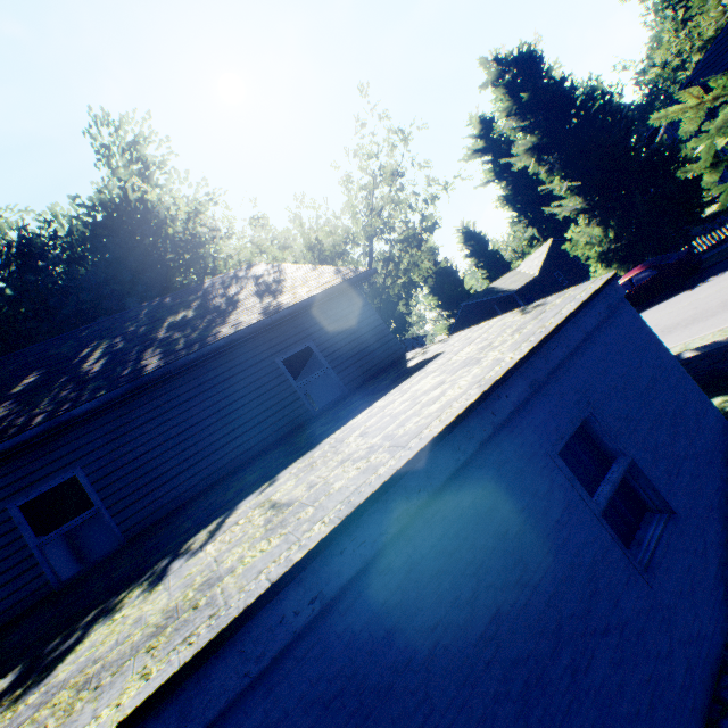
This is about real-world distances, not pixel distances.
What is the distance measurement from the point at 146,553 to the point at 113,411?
313cm

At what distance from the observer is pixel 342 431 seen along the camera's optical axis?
16.8 feet

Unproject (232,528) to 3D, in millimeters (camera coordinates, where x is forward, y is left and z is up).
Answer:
(3754, 1355, -1695)

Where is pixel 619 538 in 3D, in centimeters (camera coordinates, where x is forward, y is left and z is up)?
(395, -277, -189)

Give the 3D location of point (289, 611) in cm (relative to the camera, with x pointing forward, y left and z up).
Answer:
(233, 48, -159)

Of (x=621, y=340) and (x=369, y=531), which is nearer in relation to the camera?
(x=369, y=531)

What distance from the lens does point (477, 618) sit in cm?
282

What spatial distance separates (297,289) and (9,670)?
8.20 m

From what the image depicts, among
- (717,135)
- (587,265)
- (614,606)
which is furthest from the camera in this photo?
(587,265)

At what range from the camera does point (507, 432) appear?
3.60 metres

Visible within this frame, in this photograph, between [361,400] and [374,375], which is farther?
[374,375]

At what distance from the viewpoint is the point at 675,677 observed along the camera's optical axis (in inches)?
129

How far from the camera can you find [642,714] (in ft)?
9.91

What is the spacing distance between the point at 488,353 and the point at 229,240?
13.3 metres

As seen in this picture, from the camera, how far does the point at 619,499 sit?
4191mm

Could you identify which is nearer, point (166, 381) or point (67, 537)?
point (166, 381)

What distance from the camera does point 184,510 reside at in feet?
20.1

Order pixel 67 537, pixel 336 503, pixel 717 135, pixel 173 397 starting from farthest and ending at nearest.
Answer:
1. pixel 67 537
2. pixel 173 397
3. pixel 717 135
4. pixel 336 503

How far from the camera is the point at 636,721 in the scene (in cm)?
298

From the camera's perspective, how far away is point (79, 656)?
2.84 metres

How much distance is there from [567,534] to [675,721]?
5.48ft

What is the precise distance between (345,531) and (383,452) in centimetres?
92

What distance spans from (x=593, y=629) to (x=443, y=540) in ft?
5.28
